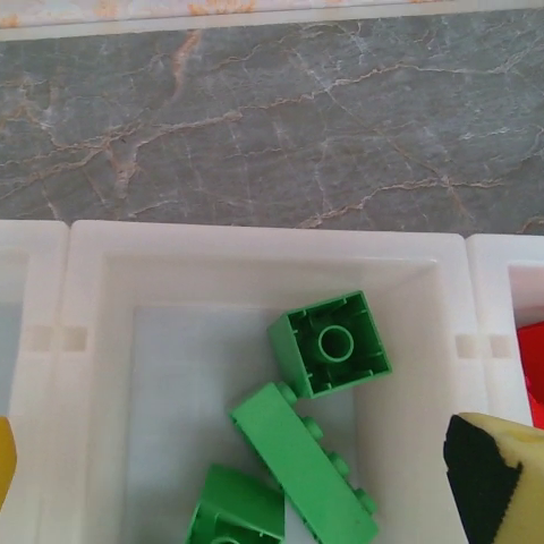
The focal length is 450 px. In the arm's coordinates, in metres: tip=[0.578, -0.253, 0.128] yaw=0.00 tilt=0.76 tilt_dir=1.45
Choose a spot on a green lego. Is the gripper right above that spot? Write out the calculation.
Green lego: at (328, 345)
Spot straight below the gripper: (200, 425)
Offset right in the picture ≈ 0.046 m
Offset up in the picture ≈ 0.029 m
Picture right, in the arm's axes = (cos(yaw), sin(yaw)) = (cos(0.00), sin(0.00)) = (1.000, 0.000)
Picture up, in the arm's axes = (-sin(yaw), cos(yaw)) = (0.000, 1.000)
Move = offset right × picture right + offset up × picture up = 0.046 × (1.000, 0.000) + 0.029 × (0.000, 1.000) = (0.046, 0.029) m
New position = tip + move = (0.578, -0.253) + (0.046, 0.029) = (0.624, -0.224) m
Length of the move = √(0.046² + 0.029²) = 0.054 m
Lined up (within 0.02 m)? 0.054 ≥ 0.02, so no
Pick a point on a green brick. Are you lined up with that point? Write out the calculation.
Green brick: at (239, 510)
Spot straight below the gripper: (200, 425)
Offset right in the picture ≈ 0.012 m
Offset up in the picture ≈ -0.028 m
Picture right, in the arm's axes = (cos(yaw), sin(yaw)) = (cos(0.00), sin(0.00)) = (1.000, 0.000)
Picture up, in the arm's axes = (-sin(yaw), cos(yaw)) = (0.000, 1.000)
Move = offset right × picture right + offset up × picture up = 0.012 × (1.000, 0.000) + (-0.028) × (0.000, 1.000) = (0.012, -0.028) m
New position = tip + move = (0.578, -0.253) + (0.012, -0.028) = (0.590, -0.281) m
Length of the move = √(0.012² + (-0.028)²) = 0.030 m
Lined up (within 0.02 m)? 0.030 ≥ 0.02, so no
